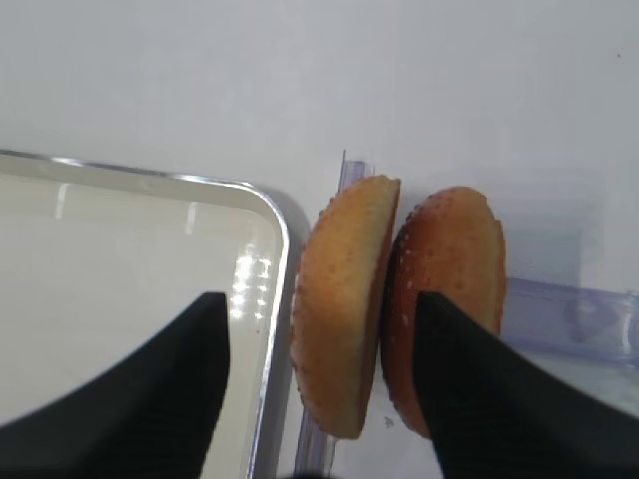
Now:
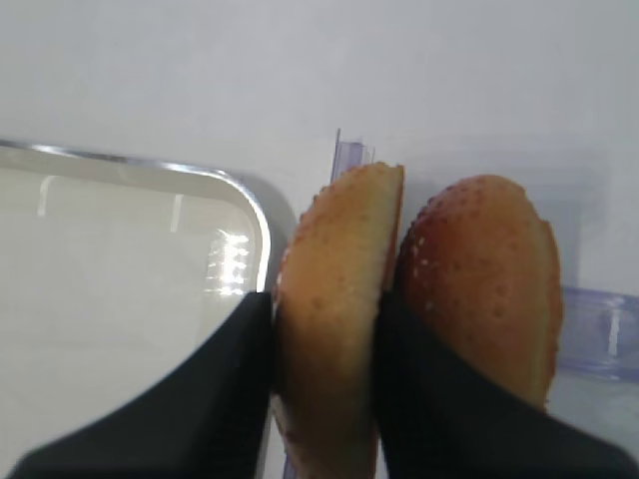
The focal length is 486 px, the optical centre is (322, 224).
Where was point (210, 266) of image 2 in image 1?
[236, 265]
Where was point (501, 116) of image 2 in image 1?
[482, 139]
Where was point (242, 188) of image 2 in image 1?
[266, 197]
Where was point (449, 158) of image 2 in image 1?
[438, 174]
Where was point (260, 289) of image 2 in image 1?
[280, 283]
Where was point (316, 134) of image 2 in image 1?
[326, 154]
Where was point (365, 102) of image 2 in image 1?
[368, 127]
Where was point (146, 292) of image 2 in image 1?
[184, 286]
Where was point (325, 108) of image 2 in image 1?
[335, 132]
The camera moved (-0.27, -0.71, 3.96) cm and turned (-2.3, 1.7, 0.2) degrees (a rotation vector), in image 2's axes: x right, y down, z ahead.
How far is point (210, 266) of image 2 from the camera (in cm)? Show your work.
Same point in image 1: (236, 265)
Lens distortion: small
Without the rotation = (236, 265) rotated by (2.3, -1.7, -0.2) degrees = (221, 246)
Disparity in y = 246 - 266 = -20 px
Pixels from centre = 246 - 224 = 22 px
Depth = (focal length * move down - pixels from centre * move ahead) / disparity = (486 * (-0.71) - 22 * 3.96) / (-20) = (-345.06 - 87.12) / (-20) = -432.18 / (-20) = 21.6 cm
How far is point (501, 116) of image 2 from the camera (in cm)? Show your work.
Same point in image 1: (482, 139)
Lens distortion: small
Without the rotation = (482, 139) rotated by (2.3, -1.7, -0.2) degrees = (467, 119)
Disparity in x = 467 - 501 = -34 px
Pixels from centre = 467 - 322 = 145 px
Depth = (focal length * move right - pixels from centre * move ahead) / disparity = (486 * (-0.27) - 145 * 3.96) / (-34) = (-131.22 - 574.2) / (-34) = -705.42 / (-34) = 20.7 cm
